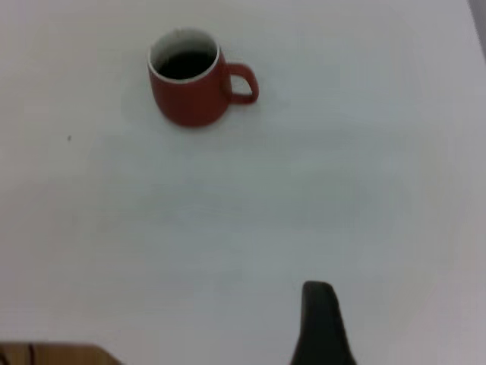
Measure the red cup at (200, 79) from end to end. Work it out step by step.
Physical size ≈ 11.1 cm
Edges: (176, 30), (219, 117)
Size in pixels = √((219 − 176)² + (117 − 30)²) = 97 px
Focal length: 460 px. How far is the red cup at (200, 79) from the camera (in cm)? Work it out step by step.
Depth = focal length × physical size ÷ size in pixels = 460 × 11.1 ÷ 97 = 52.6 cm
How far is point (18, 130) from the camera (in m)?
0.577
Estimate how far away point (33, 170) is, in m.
0.550
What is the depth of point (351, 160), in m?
0.548
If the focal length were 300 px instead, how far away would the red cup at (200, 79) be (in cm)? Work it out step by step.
Depth = focal length × physical size ÷ size in pixels = 300 × 11.1 ÷ 97 = 34.3 cm
